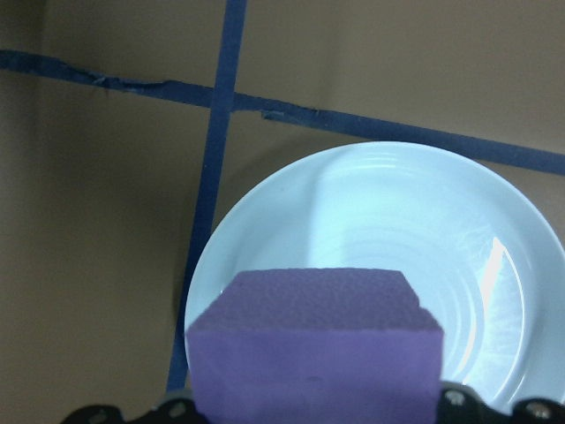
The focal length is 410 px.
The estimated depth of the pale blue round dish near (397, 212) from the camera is 21.0 cm.
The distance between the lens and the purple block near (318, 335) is 10.3 cm.
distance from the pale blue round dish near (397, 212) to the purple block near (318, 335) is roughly 12.1 cm
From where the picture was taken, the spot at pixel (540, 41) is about 19.5 cm away.
